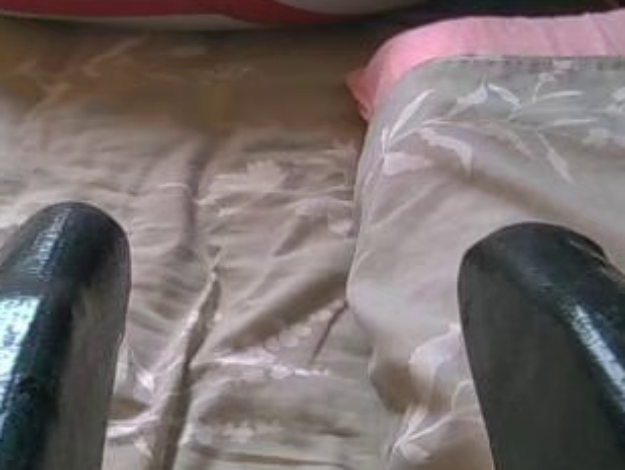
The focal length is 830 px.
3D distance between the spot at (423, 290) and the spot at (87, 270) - 13.9 inches.
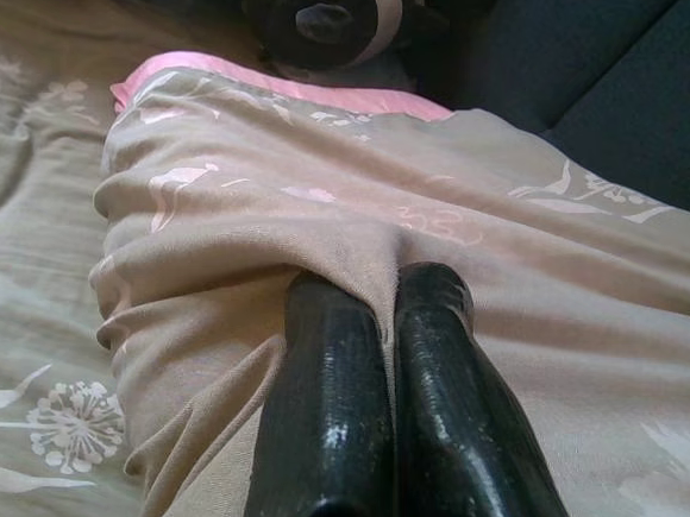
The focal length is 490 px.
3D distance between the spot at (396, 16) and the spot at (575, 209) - 16.7 inches.
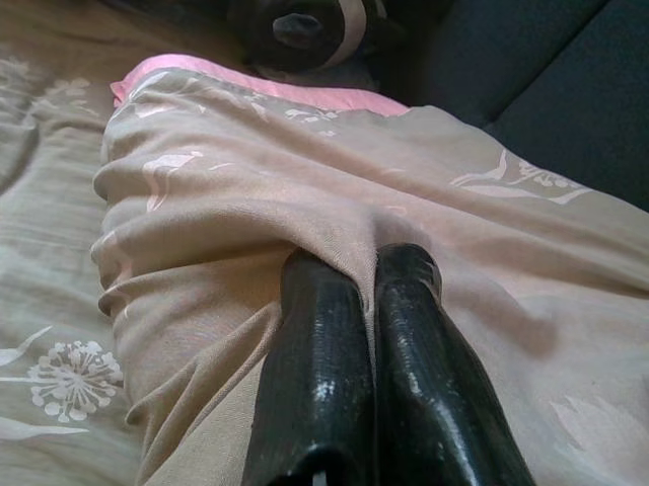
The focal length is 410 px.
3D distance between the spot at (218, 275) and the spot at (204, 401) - 1.5 inches.
